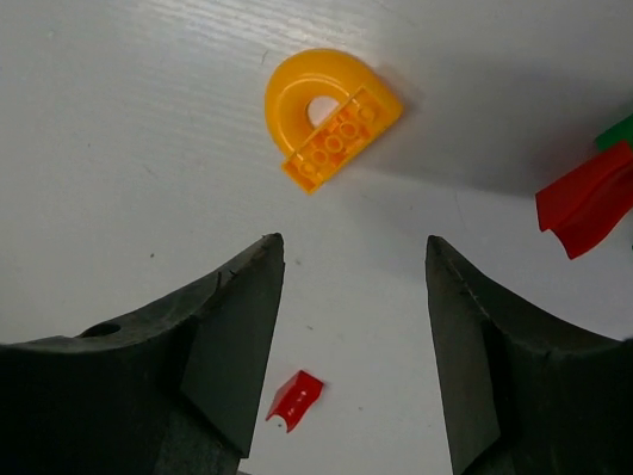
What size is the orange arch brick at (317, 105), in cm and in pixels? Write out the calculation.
Real size ≈ 4.0 cm
Edge pixels: (282, 62), (358, 153)
Size in pixels = √((358 - 282)² + (153 - 62)²) = 119 px
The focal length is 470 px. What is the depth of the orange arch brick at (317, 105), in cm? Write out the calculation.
Depth = focal length · real size / size in pixels = 470 · 4.0 / 119 = 15.8 cm
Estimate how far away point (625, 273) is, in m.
0.176
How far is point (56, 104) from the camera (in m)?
0.190
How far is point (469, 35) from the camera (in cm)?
14.0
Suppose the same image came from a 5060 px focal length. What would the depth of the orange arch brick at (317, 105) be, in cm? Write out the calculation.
Depth = focal length · real size / size in pixels = 5060 · 4.0 / 119 = 170.1 cm
